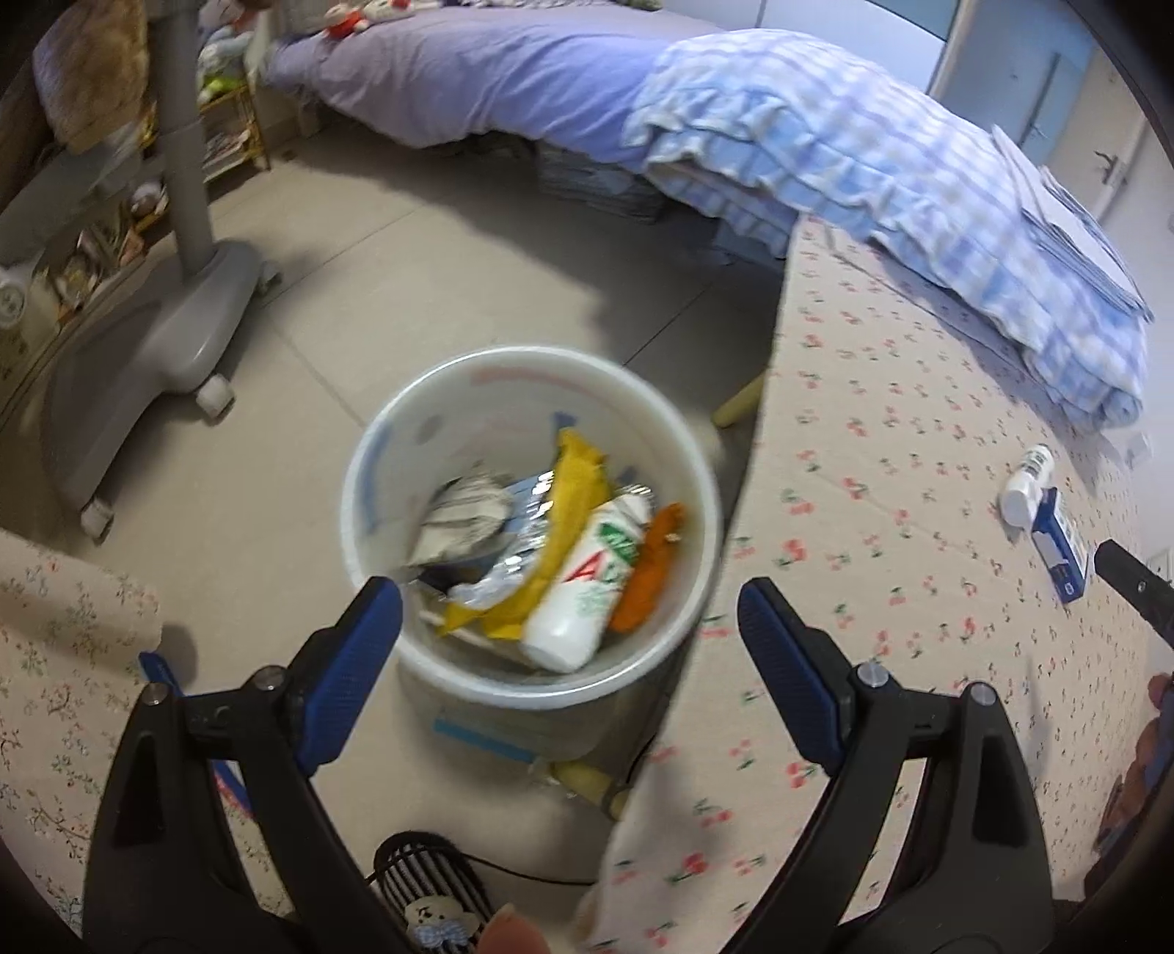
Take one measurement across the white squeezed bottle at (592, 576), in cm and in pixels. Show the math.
Actual span ~ 3.4 cm
Endpoints: (565, 560), (621, 594)
Span in pixels = sqrt((621 - 565)**2 + (594 - 560)**2) = 66 px
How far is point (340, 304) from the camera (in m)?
0.673
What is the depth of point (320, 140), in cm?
105.0
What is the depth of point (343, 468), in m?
0.537
